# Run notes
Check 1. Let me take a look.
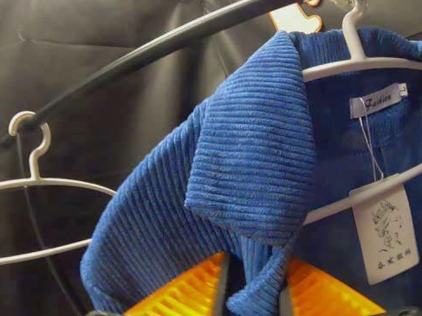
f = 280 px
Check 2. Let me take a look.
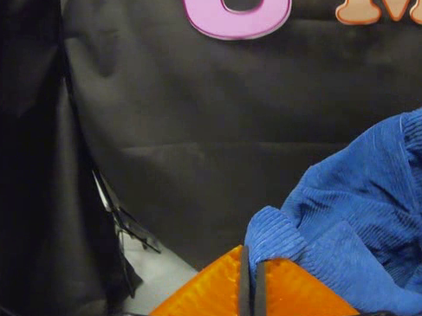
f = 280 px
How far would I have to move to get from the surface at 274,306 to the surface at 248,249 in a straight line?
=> 4.8 cm
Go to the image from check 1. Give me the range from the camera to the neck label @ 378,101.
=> 14.2 cm
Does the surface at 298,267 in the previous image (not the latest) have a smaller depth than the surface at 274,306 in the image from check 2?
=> no
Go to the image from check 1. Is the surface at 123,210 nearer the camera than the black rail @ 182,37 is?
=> yes
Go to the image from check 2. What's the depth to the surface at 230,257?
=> 13.2 cm
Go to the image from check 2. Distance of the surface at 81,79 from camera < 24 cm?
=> no
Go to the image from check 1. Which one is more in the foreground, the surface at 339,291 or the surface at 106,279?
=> the surface at 339,291
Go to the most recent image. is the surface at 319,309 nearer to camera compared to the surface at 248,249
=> yes
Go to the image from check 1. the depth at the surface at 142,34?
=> 76.0 cm
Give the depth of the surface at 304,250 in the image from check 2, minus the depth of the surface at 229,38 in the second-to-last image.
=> -75.1 cm
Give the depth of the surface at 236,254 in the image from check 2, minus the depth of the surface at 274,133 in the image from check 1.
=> 2.7 cm
